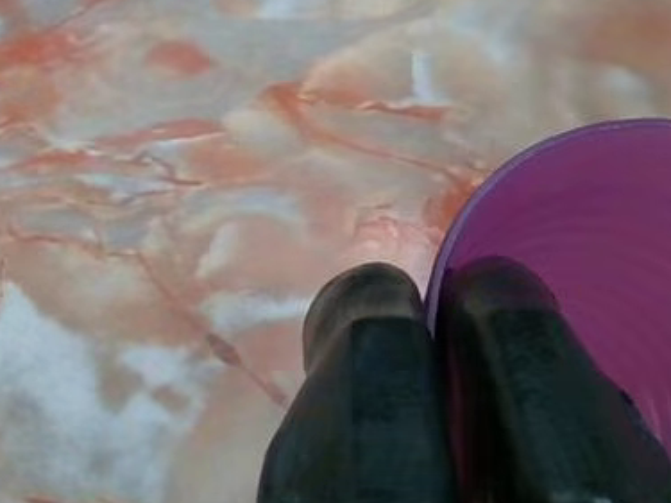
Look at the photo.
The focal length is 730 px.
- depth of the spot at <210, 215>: 23.8 centimeters
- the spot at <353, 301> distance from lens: 8.6 centimeters
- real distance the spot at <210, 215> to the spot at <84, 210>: 4.2 centimeters
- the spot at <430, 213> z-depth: 24.3 centimeters
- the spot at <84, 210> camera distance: 23.8 centimeters
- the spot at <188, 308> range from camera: 21.7 centimeters
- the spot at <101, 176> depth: 24.7 centimeters
